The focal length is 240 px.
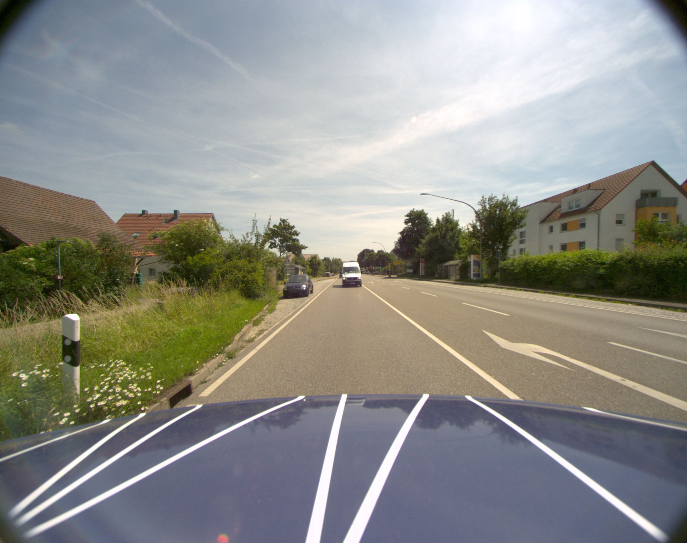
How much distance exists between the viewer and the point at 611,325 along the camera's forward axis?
6.57 m

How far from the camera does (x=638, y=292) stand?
35.5 feet

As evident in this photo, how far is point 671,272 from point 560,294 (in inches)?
177

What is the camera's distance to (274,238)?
29965mm

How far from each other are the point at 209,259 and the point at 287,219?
55.8 feet

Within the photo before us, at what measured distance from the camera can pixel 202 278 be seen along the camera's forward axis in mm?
13911

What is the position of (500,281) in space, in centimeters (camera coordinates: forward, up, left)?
(2203, -66, -1424)

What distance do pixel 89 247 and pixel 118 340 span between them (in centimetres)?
2122

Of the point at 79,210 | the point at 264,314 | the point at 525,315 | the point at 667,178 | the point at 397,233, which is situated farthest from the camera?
the point at 397,233

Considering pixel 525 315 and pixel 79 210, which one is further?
pixel 79 210

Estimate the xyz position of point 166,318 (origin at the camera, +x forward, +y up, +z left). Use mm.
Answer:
(6452, -1183, 4777)

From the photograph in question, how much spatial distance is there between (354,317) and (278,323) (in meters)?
2.67

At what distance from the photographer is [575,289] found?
46.8 feet

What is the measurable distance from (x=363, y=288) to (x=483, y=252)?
48.3 ft

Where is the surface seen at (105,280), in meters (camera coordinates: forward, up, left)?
(16.08, -0.44, 15.95)

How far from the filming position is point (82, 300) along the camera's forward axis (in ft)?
45.2

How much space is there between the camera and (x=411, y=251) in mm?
52497

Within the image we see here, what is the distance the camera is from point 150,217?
40.0m

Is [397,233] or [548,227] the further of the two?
[397,233]

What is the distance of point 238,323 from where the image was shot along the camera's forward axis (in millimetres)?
7346

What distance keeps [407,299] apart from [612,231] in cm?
3184

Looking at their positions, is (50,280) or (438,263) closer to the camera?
(50,280)

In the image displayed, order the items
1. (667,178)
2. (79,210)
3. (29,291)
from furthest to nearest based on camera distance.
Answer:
1. (667,178)
2. (79,210)
3. (29,291)
